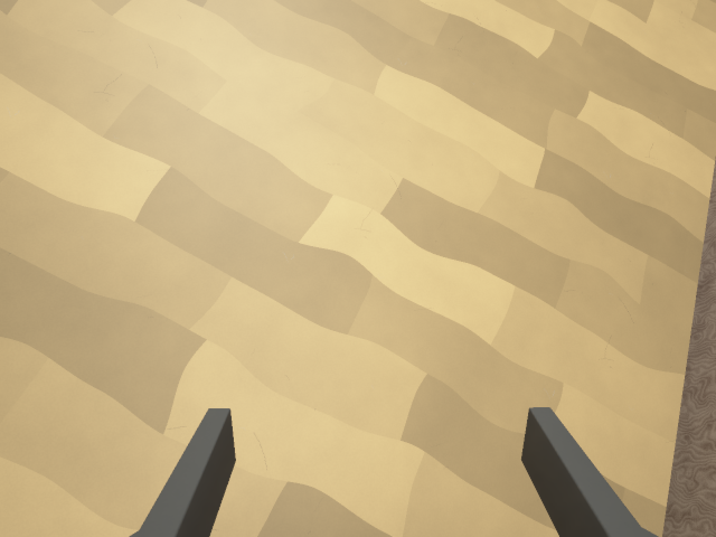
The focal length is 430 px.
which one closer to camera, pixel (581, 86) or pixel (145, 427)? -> pixel (145, 427)
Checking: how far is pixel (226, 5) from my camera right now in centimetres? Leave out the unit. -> 28.8
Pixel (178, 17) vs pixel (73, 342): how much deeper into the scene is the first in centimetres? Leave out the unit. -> 7.2
